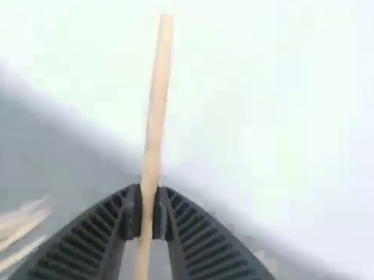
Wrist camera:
How far from the camera would you say point (x=227, y=83) is?
0.526 m.
How far from the camera would you say point (x=265, y=250) is?
0.616 m.
How far from the camera would you say point (x=133, y=33) is?
0.515 m.
